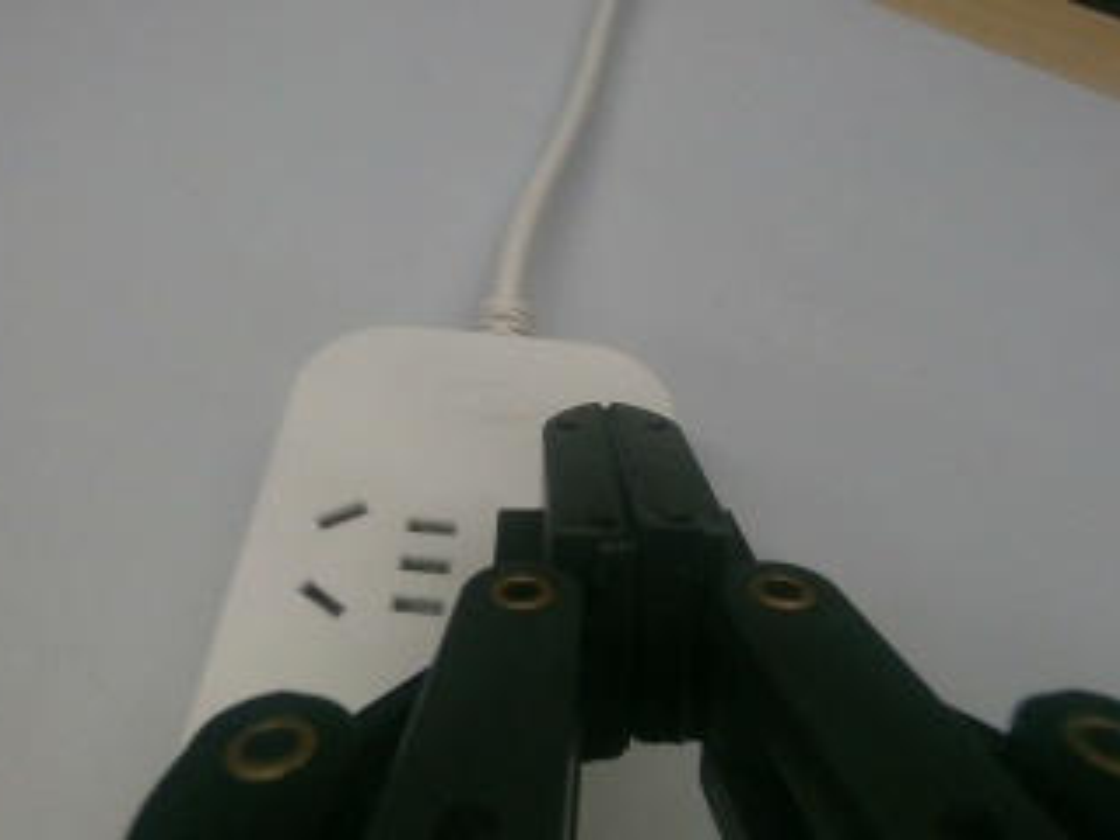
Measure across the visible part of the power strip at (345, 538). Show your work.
True size ≈ 8.3 cm
Opposite edges: (197, 693), (534, 341)
Apparent size = √((534 - 197)² + (693 - 341)²) = 487 px
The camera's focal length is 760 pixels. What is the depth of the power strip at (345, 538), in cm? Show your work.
Depth = focal length × true size / apparent size = 760 × 8.3 / 487 = 13.0 cm
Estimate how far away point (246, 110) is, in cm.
22.4
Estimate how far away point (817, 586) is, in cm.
7.1
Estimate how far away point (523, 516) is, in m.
0.09
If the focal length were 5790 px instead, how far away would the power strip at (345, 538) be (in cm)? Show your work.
Depth = focal length × true size / apparent size = 5790 × 8.3 / 487 = 98.7 cm
